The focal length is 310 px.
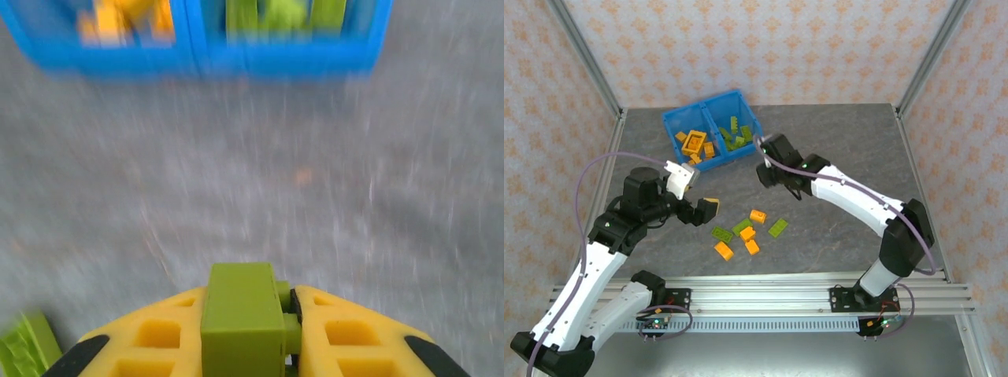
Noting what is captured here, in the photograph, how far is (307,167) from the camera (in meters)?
0.28

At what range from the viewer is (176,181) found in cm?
28.6

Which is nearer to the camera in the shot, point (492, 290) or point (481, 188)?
point (492, 290)

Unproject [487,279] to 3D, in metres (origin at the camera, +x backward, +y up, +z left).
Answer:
(-0.249, -0.076, -0.189)

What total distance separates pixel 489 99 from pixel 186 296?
0.34m

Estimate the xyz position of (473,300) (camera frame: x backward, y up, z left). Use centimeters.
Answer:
(-24.5, -9.2, -17.6)

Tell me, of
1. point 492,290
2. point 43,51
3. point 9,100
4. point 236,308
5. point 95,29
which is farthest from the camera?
point 9,100

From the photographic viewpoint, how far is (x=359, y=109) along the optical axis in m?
0.29

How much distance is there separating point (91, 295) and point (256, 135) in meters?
0.20

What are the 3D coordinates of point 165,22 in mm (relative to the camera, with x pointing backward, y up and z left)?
(-305, 163, 89)

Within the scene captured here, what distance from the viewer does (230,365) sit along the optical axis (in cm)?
6.6

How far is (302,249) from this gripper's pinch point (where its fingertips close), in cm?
17.6

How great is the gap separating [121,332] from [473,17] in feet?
1.34

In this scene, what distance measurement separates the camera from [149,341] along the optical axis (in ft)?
0.23

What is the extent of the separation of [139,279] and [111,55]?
0.20m

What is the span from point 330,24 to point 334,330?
29.7 cm

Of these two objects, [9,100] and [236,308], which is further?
[9,100]

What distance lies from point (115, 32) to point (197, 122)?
4.52 inches

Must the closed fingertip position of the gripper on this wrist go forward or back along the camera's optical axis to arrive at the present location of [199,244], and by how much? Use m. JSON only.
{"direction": "forward", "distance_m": 0.177}

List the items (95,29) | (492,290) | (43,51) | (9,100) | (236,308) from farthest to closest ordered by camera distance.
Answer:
(9,100) → (95,29) → (43,51) → (492,290) → (236,308)

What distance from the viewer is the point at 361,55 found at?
0.25 m

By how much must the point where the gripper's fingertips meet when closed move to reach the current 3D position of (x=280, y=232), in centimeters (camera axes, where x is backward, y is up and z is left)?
(-17.5, -0.6, -2.2)

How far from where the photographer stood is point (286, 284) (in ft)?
0.29

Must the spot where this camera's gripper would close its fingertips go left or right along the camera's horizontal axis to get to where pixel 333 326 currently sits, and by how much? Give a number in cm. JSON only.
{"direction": "right", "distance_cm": 1.7}

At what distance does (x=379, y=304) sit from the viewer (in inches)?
9.80

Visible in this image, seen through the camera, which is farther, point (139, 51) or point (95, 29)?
point (95, 29)

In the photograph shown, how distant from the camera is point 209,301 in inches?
2.89
